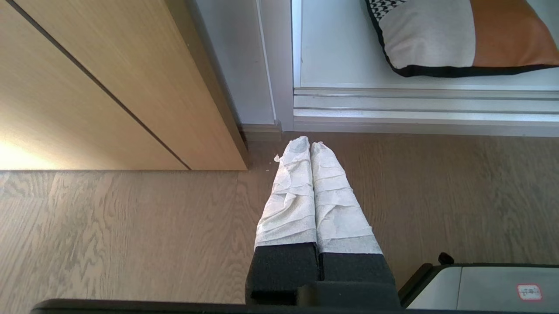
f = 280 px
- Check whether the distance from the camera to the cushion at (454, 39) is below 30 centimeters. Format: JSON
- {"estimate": false}
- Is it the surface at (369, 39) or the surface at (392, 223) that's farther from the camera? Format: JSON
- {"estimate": "surface at (369, 39)"}
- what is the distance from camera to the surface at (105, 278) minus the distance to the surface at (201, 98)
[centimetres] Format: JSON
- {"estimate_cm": 26.7}
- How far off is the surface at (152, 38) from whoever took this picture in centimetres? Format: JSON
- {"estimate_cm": 33.3}
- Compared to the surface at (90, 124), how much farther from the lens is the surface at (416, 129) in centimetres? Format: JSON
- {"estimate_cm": 25.4}
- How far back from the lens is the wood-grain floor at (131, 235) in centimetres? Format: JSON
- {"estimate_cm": 74.7}
